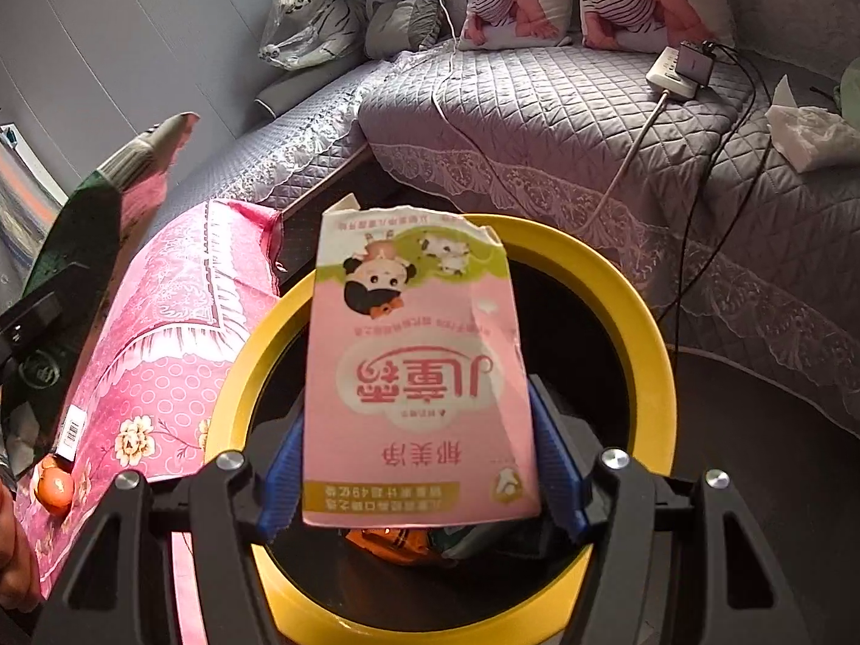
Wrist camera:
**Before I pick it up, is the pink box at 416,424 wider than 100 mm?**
Nope.

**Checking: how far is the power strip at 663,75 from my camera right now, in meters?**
About 0.405 m.

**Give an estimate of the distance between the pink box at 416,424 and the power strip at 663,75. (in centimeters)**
Estimated: 60.2 cm.

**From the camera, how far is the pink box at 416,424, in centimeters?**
Approximately 9.3 cm.

